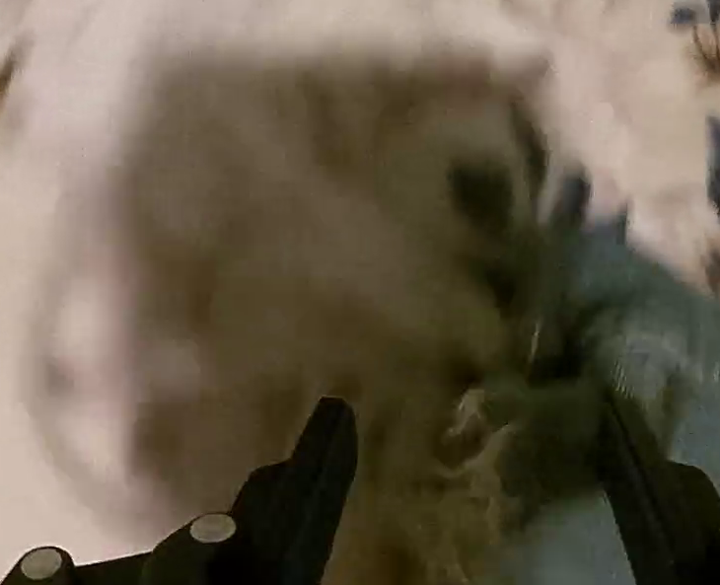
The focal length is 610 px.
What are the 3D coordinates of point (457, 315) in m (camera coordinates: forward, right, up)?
(0.178, 0.028, -0.007)

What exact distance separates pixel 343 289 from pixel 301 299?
0.49 inches

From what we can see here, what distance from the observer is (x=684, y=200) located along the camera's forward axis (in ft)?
0.645

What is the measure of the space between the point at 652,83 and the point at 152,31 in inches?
6.87

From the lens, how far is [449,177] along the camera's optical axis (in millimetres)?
180

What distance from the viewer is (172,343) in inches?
6.45

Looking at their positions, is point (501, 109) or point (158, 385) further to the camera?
point (501, 109)

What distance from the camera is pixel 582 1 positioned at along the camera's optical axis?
19.3 centimetres

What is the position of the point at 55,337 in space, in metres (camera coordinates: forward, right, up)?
(0.158, -0.087, -0.014)

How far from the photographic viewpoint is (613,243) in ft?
0.624

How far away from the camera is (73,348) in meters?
0.159

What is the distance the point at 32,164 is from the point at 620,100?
19.5 cm

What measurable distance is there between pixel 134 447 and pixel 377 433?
0.229 feet

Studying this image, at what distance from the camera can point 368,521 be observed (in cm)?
17.0

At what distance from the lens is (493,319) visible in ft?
0.591

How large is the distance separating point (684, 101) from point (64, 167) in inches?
8.49

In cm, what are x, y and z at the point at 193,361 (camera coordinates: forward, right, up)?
(16.5, -4.6, -1.9)

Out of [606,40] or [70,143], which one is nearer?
[70,143]

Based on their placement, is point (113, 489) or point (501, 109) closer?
point (113, 489)

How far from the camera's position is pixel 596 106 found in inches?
7.56

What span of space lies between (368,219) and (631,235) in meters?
0.091
